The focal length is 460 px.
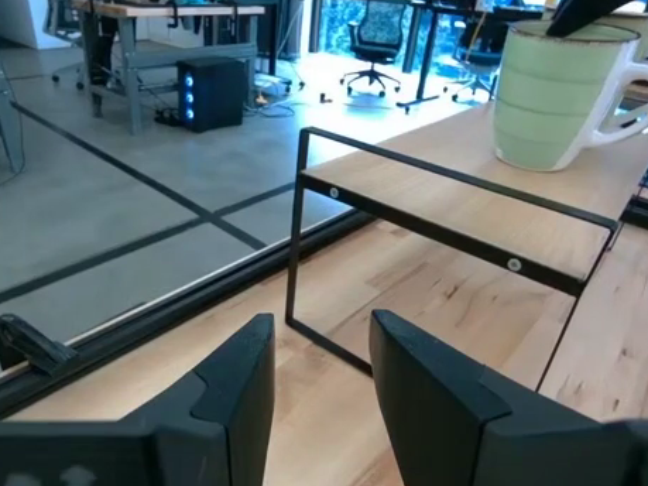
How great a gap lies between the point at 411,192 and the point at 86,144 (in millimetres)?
3462

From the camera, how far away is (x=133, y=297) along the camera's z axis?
1.761 meters

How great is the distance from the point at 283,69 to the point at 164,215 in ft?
11.573

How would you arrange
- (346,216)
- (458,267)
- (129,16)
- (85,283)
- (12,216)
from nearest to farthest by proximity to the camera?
(458,267) → (346,216) → (85,283) → (12,216) → (129,16)

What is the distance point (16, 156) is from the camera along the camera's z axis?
265.8 cm

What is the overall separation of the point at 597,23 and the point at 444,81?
5.006 meters

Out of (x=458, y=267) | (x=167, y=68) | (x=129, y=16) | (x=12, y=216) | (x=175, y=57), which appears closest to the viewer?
(x=458, y=267)

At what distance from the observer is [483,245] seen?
0.284 meters

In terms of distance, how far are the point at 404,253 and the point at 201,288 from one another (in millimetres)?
251

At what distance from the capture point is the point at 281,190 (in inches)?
111.25

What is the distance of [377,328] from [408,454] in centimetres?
2.6

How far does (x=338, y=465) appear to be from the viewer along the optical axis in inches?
12.04

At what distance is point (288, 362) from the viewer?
382 mm

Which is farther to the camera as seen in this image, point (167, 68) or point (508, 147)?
point (167, 68)

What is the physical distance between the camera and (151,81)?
3789 mm

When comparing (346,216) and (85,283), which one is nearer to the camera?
(346,216)

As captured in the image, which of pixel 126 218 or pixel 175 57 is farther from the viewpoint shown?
pixel 175 57

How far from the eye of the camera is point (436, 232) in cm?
30.0

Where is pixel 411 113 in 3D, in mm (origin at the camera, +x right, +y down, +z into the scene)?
(844, -1263, 4606)

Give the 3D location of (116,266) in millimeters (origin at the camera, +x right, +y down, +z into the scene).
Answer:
(-915, 103, 1932)

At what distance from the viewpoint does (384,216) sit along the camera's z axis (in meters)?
0.320

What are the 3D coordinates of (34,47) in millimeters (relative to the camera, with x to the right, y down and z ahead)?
(-3572, -2420, 5321)

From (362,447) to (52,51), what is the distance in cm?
650.3
